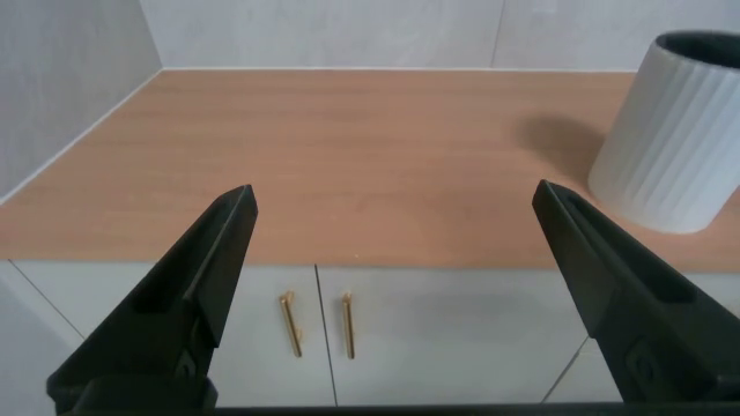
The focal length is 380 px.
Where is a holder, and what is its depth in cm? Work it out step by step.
Pixel: (678, 127)
Edge pixels: (642, 225), (733, 33)
Size in the image = sqrt((733 - 642)^2 + (225 - 33)^2) = 212 px
Actual size: about 23.9 cm
Distance = focal length * actual size / size in the image = 380 * 23.9 / 212 = 42.8 cm
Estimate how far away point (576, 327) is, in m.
0.549
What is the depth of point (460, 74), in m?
0.879
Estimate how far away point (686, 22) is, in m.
0.816
